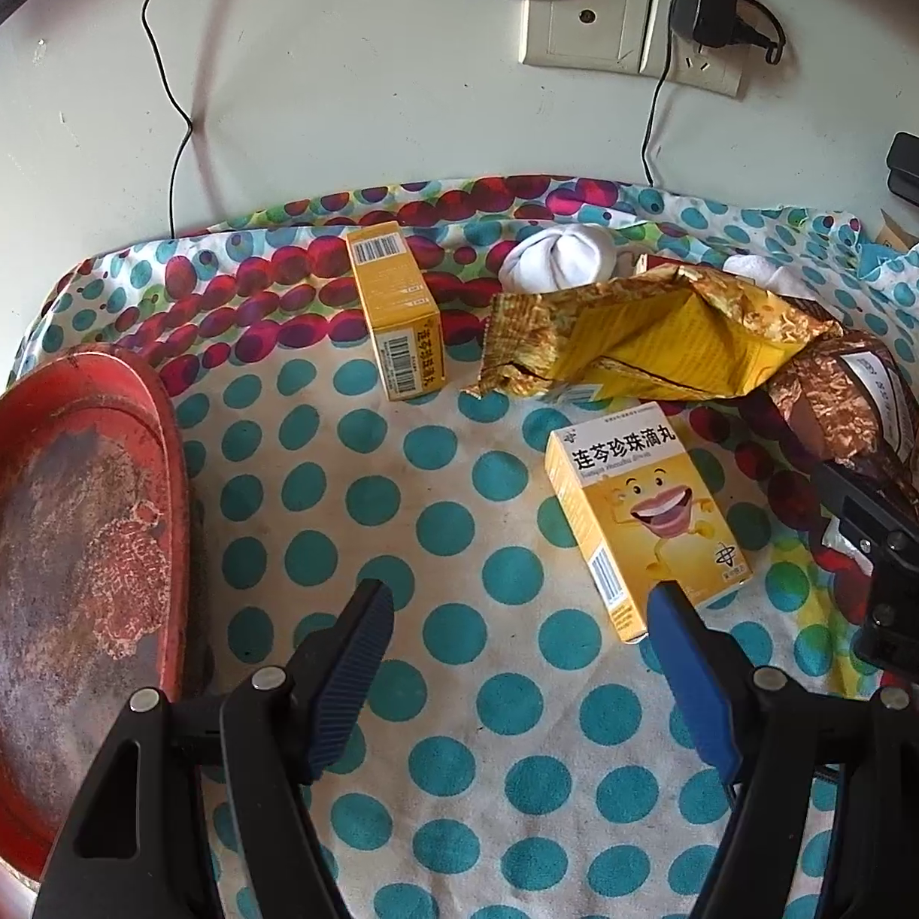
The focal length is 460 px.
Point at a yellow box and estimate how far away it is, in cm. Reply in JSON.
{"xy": [645, 520], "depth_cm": 16.5}
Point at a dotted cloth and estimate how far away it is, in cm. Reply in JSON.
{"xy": [520, 768], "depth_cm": 14.4}
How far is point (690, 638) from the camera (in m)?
0.09
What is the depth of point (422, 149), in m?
0.28
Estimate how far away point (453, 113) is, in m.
0.26
